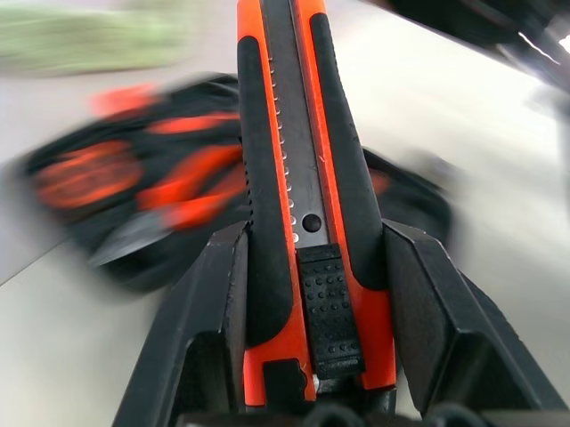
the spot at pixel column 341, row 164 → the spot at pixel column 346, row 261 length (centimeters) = 3
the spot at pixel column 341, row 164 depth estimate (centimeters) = 9
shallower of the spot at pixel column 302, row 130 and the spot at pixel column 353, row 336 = spot at pixel column 353, row 336
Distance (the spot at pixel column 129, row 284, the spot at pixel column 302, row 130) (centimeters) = 16
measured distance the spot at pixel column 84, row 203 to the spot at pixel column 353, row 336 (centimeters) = 21
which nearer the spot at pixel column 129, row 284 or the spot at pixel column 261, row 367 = spot at pixel column 261, row 367
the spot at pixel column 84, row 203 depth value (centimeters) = 23
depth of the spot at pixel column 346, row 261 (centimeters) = 9
